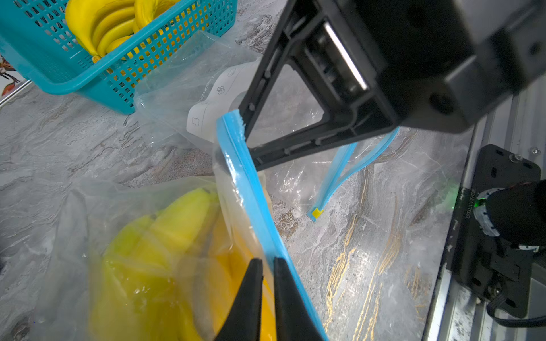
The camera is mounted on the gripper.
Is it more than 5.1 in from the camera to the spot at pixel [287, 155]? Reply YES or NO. NO
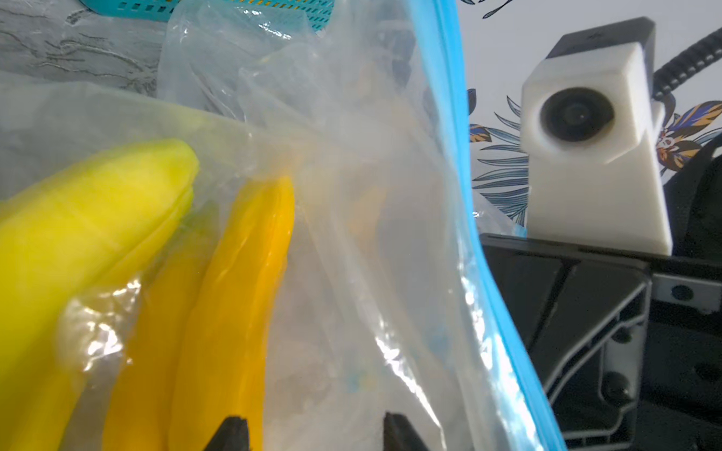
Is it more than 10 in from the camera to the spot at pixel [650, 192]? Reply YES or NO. NO
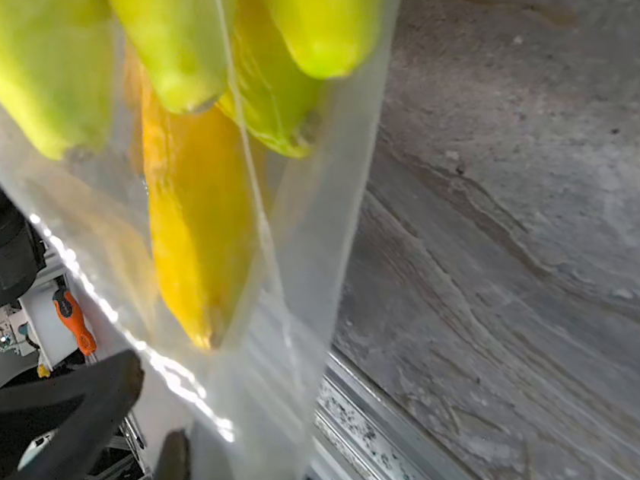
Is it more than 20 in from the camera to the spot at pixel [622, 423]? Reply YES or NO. NO
